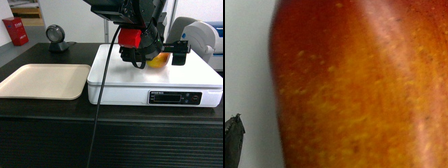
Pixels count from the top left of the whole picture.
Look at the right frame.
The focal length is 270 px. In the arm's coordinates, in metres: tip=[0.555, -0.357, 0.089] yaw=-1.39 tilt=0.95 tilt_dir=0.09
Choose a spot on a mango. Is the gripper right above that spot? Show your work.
Mango: at (378, 83)
Going straight down, the gripper lands at: (354, 122)
Gap right in the image ≈ -0.003 m
Gap up in the image ≈ 0.001 m
Image right, in the arm's axes = (cos(yaw), sin(yaw)) = (cos(-1.39), sin(-1.39)) = (0.180, -0.984)
Image up, in the arm's axes = (-sin(yaw), cos(yaw)) = (0.984, 0.180)
Move = gap right × image right + gap up × image up = -0.003 × (0.180, -0.984) + 0.001 × (0.984, 0.180) = (0.000, 0.003) m
Goal = tip + move = (0.555, -0.357) + (0.000, 0.003) = (0.555, -0.354) m
Length of the move = √(0.000² + 0.003²) = 0.003 m
Lined up (within 0.02 m)? 0.003 < 0.02, so yes
